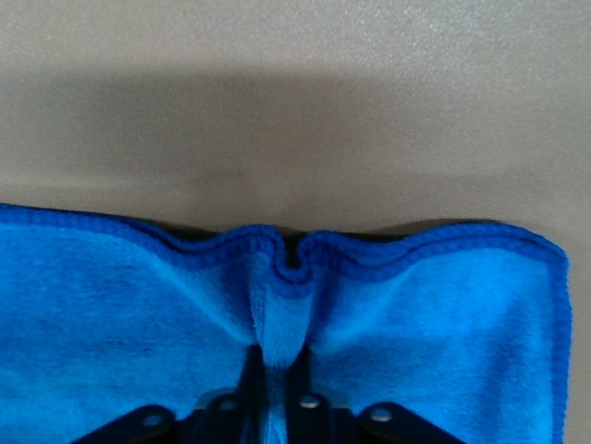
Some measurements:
Range to the cloth at (426, 333), in mm?
Answer:
145
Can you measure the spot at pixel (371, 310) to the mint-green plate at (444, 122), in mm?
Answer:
No mint-green plate in this image
Give me the range from the camera to the spot at pixel (408, 209). (in mm)
Answer:
133
